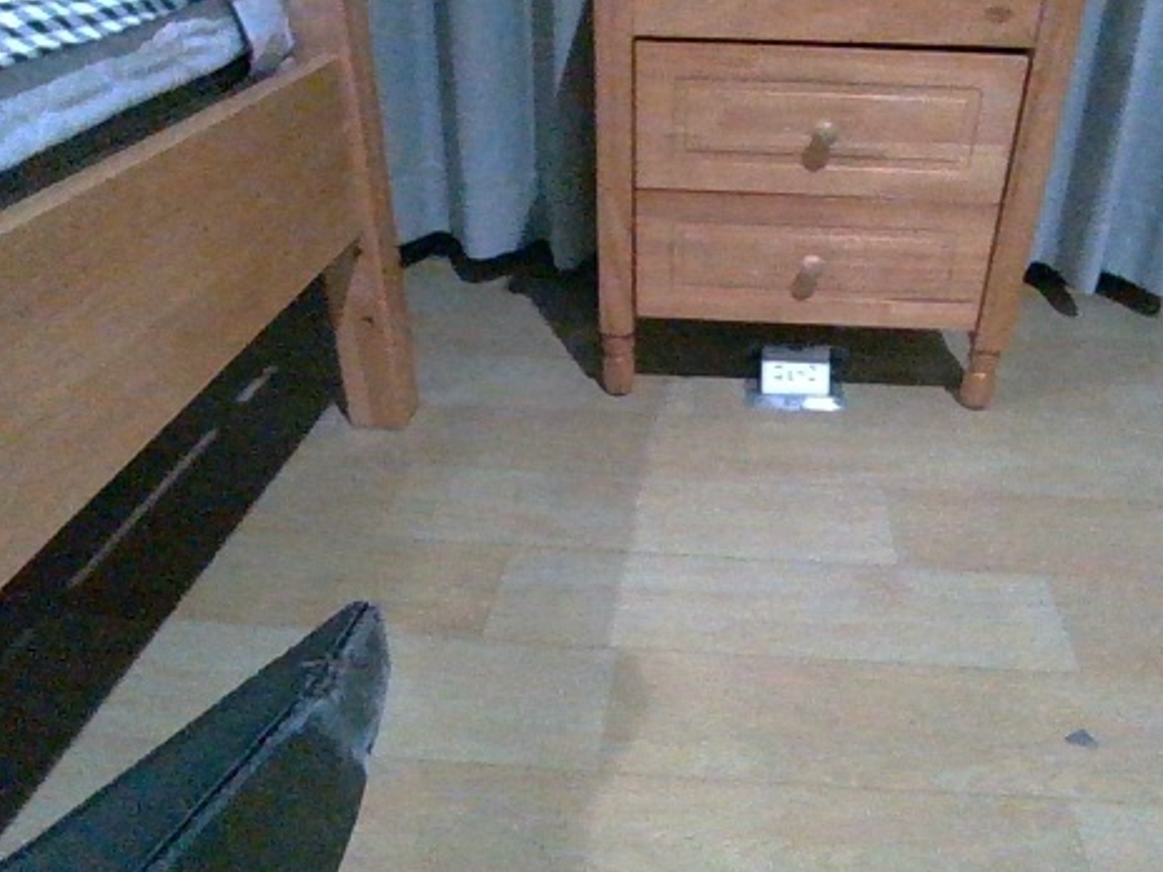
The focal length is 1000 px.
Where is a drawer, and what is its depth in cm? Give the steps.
Pixel: (730, 116)
Edges: (637, 112), (1012, 129)
Apparent span = sqrt((1012 - 637)^2 + (129 - 112)^2) = 375 px
Real span ≈ 36.2 cm
Distance from the camera = focal length * real span / apparent span = 1000 * 36.2 / 375 = 96.5 cm
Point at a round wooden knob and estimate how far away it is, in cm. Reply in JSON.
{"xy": [803, 286], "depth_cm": 105.1}
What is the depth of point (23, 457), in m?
0.525
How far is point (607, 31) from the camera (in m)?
0.935
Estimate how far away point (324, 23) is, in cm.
83.4
